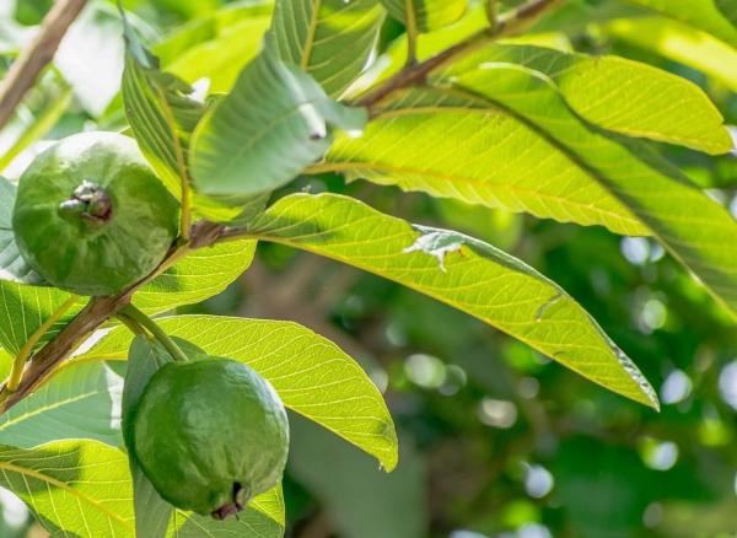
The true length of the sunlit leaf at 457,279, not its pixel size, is fourteen centimetres.
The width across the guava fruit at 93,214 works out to five centimetres.
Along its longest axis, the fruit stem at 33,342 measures four centimetres.
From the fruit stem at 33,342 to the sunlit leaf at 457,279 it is fourteen centimetres.
